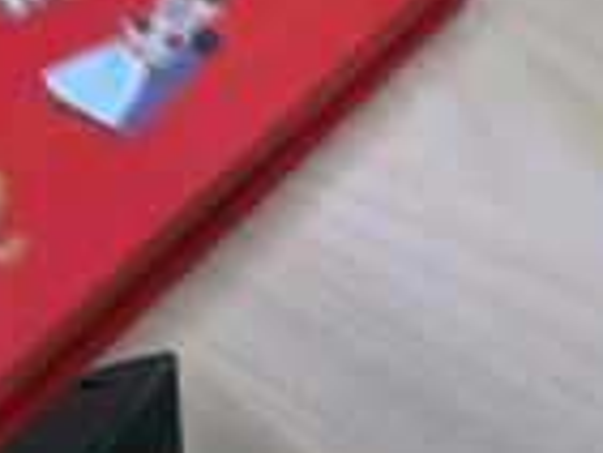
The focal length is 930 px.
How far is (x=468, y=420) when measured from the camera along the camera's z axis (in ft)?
0.359

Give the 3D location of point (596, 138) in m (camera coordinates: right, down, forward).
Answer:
(0.043, -0.013, 0.134)

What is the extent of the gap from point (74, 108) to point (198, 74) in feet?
0.056

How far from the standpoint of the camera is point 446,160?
5.27 inches

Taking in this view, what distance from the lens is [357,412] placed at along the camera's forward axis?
0.112 m

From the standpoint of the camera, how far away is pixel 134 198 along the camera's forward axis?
0.121 metres

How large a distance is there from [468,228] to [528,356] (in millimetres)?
21

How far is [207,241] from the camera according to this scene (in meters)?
0.127

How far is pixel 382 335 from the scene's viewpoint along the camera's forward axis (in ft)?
0.386

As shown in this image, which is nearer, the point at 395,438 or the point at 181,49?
the point at 395,438

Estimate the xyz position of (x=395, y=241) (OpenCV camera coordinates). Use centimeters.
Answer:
(1.3, 0.2, 12.6)

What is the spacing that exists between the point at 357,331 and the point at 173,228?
26 millimetres

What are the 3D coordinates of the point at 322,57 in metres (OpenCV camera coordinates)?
(0.003, -0.023, 0.133)

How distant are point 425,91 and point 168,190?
0.144ft

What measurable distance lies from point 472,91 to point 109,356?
0.066 meters

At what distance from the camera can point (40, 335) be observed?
11.0cm

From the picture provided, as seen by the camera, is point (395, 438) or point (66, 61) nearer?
point (395, 438)

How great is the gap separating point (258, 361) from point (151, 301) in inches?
0.65

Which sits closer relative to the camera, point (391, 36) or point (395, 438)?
point (395, 438)

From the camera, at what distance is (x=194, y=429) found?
0.369 ft

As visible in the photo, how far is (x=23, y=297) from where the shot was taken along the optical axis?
114 mm
